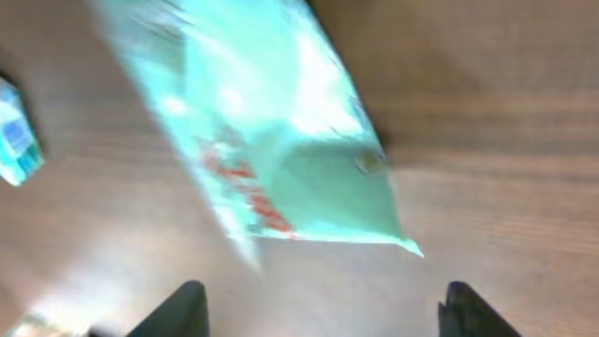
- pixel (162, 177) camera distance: 265 mm
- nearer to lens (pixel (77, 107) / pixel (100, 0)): pixel (100, 0)
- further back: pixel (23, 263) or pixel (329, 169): pixel (23, 263)
